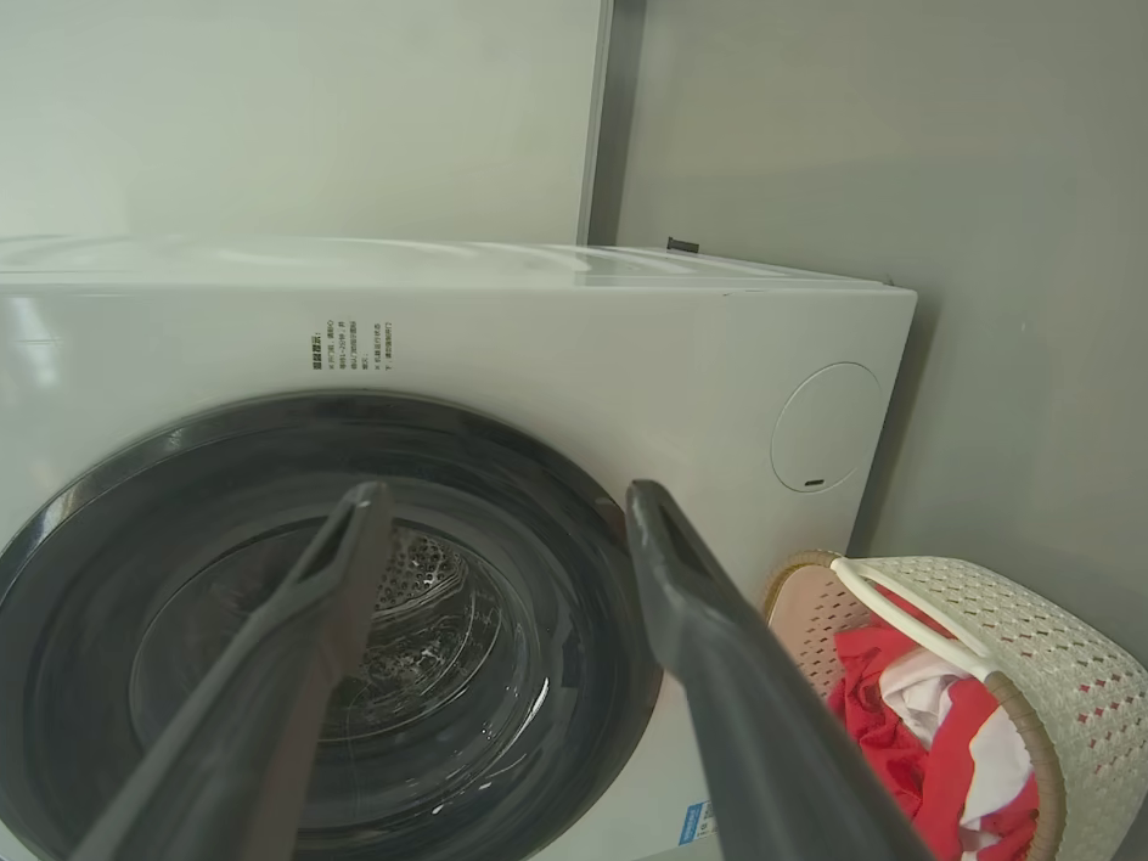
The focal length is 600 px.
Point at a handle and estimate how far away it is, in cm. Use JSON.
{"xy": [853, 569], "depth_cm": 42.0}
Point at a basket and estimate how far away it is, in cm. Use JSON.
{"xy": [1074, 691], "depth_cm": 31.9}
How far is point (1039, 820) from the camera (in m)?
0.299
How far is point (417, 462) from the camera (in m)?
0.403
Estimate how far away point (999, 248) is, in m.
0.420
